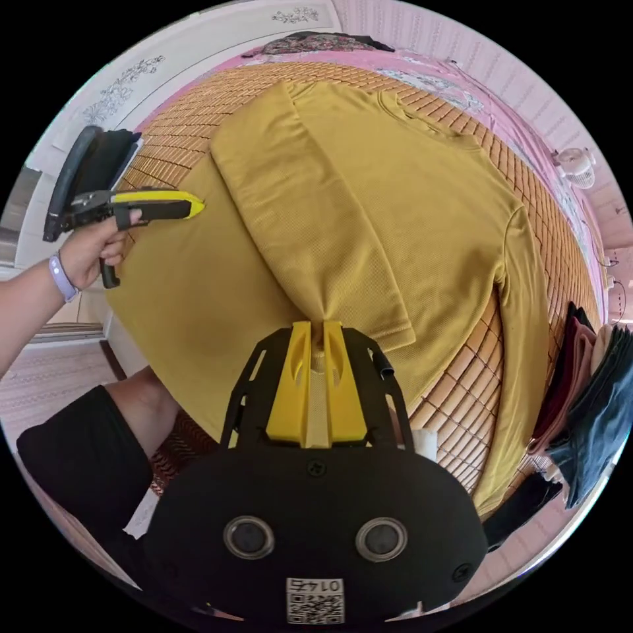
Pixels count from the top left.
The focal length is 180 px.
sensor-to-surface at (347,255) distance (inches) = 7.2
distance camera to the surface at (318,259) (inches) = 7.4
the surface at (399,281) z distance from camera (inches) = 7.5
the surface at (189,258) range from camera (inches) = 8.0
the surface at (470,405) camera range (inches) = 7.4
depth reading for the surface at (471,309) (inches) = 7.2
